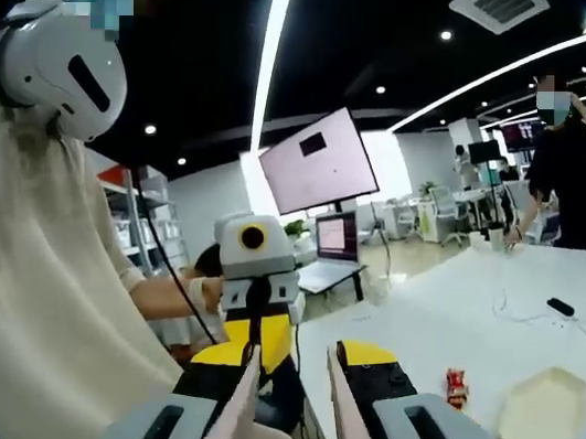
<question>How far from the camera would you say pixel 277,180 is in meters? Digits only.</question>
<answer>1.2</answer>
<question>How far is pixel 373,117 from me, looking through this camera in meters? Digits only.</question>
<answer>4.6</answer>
<question>between pixel 220,138 and pixel 389,57 which is further from camera</question>
<answer>pixel 220,138</answer>
<question>Who's closer to the camera, pixel 465,291 or pixel 205,215?</question>
<answer>pixel 465,291</answer>
<question>Compute the depth of pixel 370,114 in camera coordinates. (in meters) Digits only.</question>
<answer>4.2</answer>
